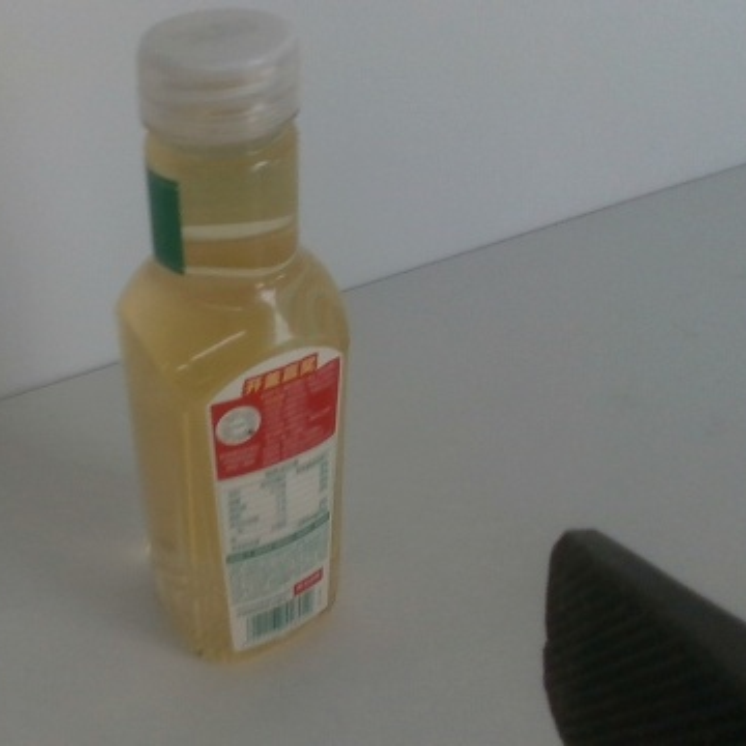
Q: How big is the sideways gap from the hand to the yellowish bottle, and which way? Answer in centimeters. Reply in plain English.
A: That's 0.6 cm left.
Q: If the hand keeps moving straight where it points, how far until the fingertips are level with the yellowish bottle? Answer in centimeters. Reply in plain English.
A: 13.1 cm along the approach axis.
